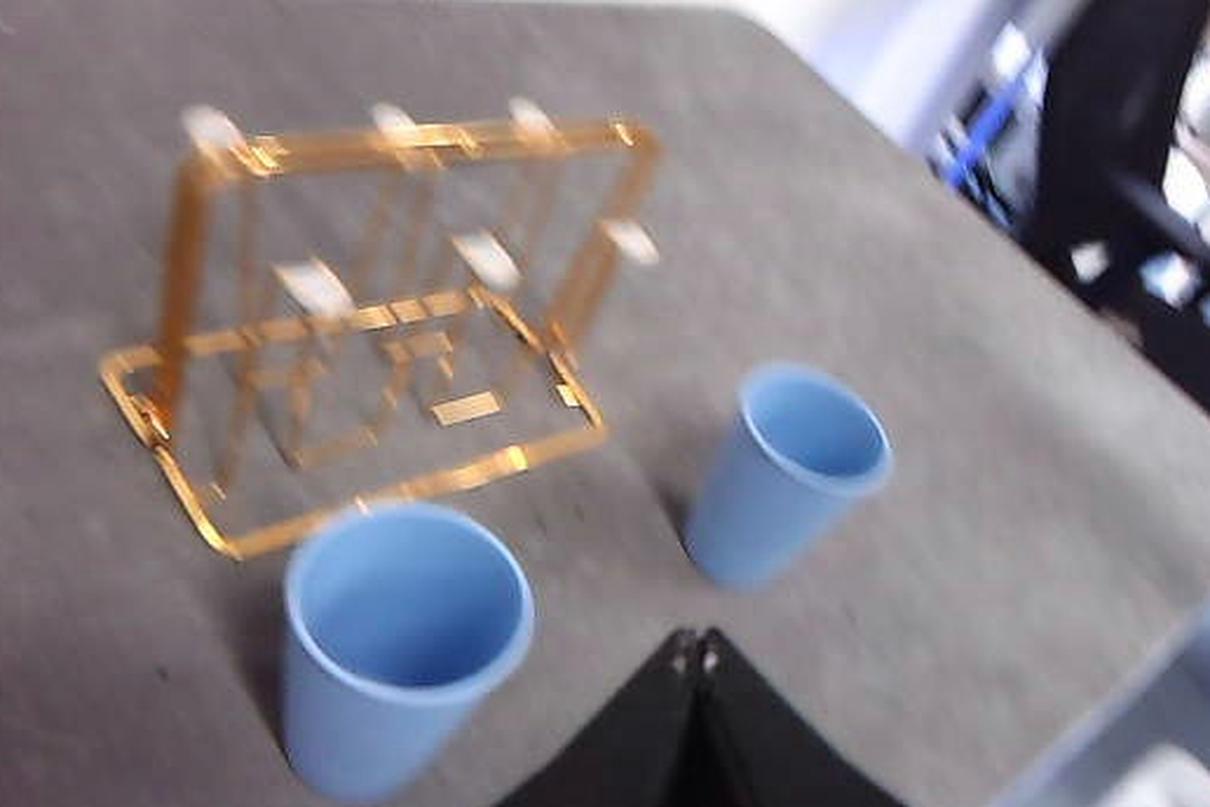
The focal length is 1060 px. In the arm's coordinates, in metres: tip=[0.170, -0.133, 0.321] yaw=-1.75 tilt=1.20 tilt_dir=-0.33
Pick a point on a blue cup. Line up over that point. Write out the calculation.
Blue cup: pixel (409, 601)
Going straight down, the gripper lands: below the picture
Offset right in the picture: about -0.023 m
Offset up in the picture: about 0.190 m
Picture right, in the arm's axes = (cos(yaw), sin(yaw)) = (cos(-1.75), sin(-1.75)) = (-0.178, -0.984)
Picture up, in the arm's axes = (-sin(yaw), cos(yaw)) = (0.984, -0.178)
Move = offset right * picture right + offset up * picture up = -0.023 * (-0.178, -0.984) + 0.190 * (0.984, -0.178) = (0.191, -0.011) m
Target = tip + move = (0.170, -0.133) + (0.191, -0.011) = (0.361, -0.144) m
Length of the move = sqrt(0.191^2 + (-0.011)^2) = 0.191 m
Lined up already (within 0.02 m)? 0.191 >= 0.02, so no
